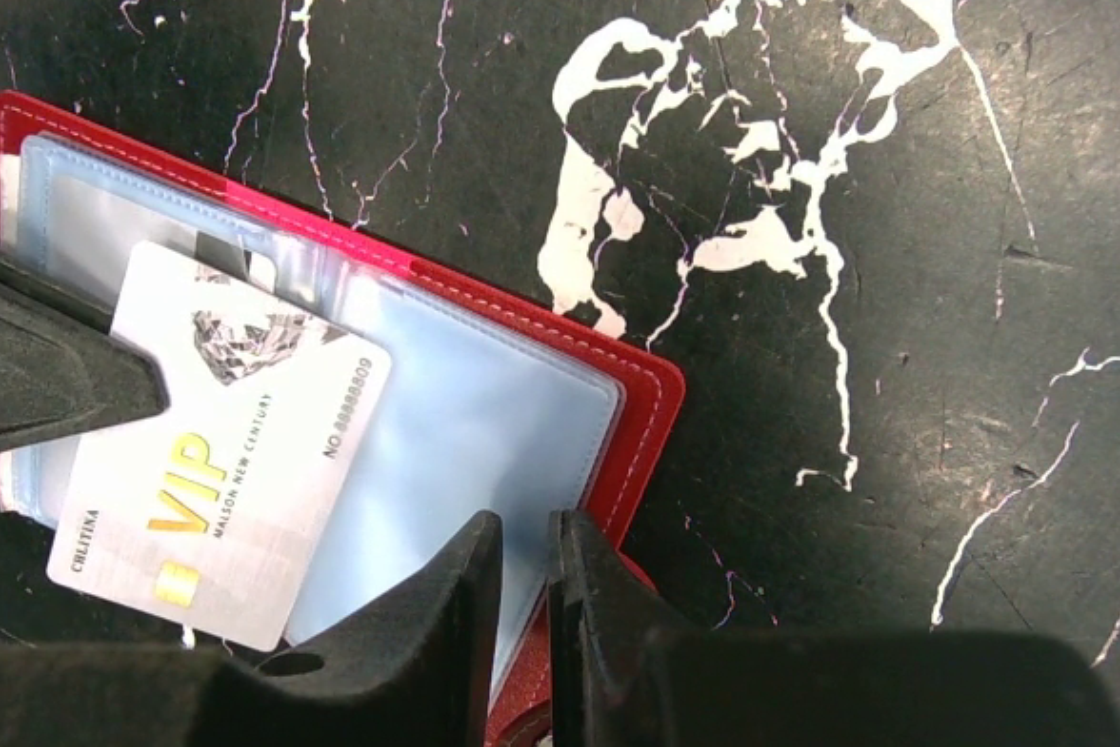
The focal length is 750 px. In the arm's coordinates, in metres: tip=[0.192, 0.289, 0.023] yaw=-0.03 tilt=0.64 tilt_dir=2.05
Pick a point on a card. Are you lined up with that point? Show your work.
Card: at (197, 507)
Where the gripper would land if lowered straight down: (529, 518)
Offset right in the image ≈ -0.077 m
Offset up in the image ≈ -0.005 m
Image right, in the arm's axes = (cos(yaw), sin(yaw)) = (cos(-0.03), sin(-0.03)) = (1.000, -0.030)
Image up, in the arm's axes = (-sin(yaw), cos(yaw)) = (0.030, 1.000)
Move = offset right × image right + offset up × image up = -0.077 × (1.000, -0.030) + (-0.005) × (0.030, 1.000) = (-0.077, -0.003) m
Goal = tip + move = (0.192, 0.289) + (-0.077, -0.003) = (0.115, 0.286) m
Length of the move = √((-0.077)² + (-0.003)²) = 0.077 m
Lined up (within 0.02 m)? 0.077 ≥ 0.02, so no
